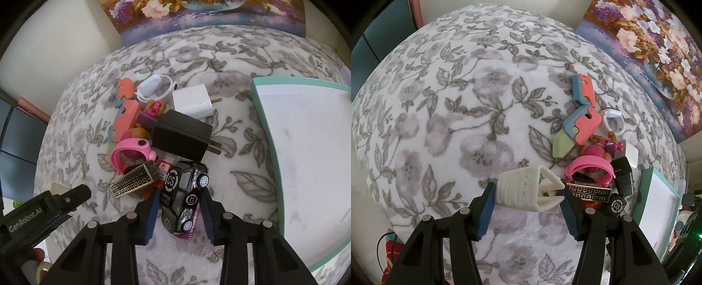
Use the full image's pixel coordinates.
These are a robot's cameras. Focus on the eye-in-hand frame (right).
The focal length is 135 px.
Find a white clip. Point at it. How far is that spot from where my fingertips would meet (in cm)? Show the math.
Where the fingertips would meet: pixel (525, 185), depth ≈ 13.1 cm
White clip: pixel (528, 189), depth ≈ 8.3 cm
Ahead = object depth - fingertip depth = 8.3 - 13.1 = -4.8 cm
Right of the fingertips ≈ 0.2 cm
Down from the fingertips ≈ -1.0 cm
Distance = √(ahead² + right² + down²) = √((-4.8)² + 0.2² + (-1.0)²) = 4.9 cm
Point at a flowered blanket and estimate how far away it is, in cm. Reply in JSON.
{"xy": [461, 98], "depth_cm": 17.8}
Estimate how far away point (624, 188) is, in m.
0.154
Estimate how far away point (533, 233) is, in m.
0.154
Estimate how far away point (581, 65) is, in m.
0.239
